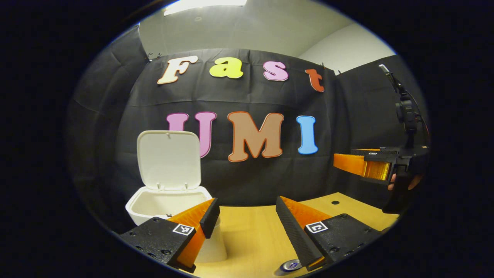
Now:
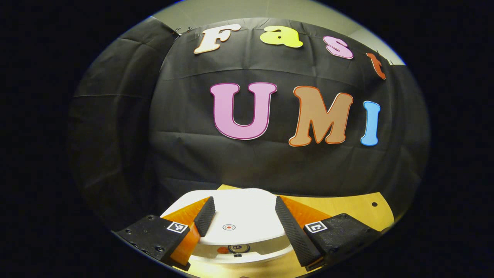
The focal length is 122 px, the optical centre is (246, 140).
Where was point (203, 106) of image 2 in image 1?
hidden
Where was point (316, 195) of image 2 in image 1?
[270, 204]
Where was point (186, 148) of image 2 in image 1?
hidden
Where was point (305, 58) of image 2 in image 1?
[243, 87]
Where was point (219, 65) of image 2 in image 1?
[175, 96]
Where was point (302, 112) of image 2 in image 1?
[236, 133]
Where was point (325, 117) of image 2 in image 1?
[257, 135]
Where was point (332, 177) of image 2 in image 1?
[280, 186]
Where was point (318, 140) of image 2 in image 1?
[254, 155]
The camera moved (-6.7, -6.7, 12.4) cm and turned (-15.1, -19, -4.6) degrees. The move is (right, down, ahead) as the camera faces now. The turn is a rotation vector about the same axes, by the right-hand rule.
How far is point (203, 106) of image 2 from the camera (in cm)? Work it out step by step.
Same point in image 1: hidden, so can't triangulate
Estimated depth ~ 55.8 cm
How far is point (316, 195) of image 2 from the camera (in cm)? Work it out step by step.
Same point in image 1: (270, 204)
Lens distortion: too large to triangulate
Estimated depth ~ 58.6 cm
